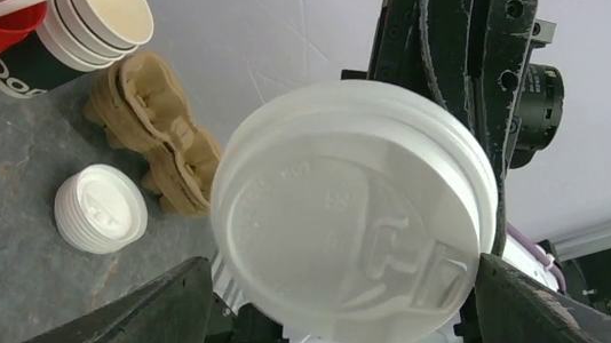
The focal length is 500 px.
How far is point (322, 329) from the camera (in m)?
0.149
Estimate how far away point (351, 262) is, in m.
0.137
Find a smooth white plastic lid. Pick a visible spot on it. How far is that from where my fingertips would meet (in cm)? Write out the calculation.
Where the fingertips would meet: at (340, 261), depth ≈ 14.9 cm
Smooth white plastic lid: at (354, 194), depth ≈ 12.8 cm
Forward = object depth − fingertip depth = 12.8 − 14.9 = -2.1 cm
Right of the fingertips ≈ 0.4 cm
Down from the fingertips ≈ -2.0 cm
Distance = √(forward² + right² + down²) = √((-2.1)² + 0.4² + (-2.0)²) = 2.9 cm
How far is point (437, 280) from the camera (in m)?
0.139
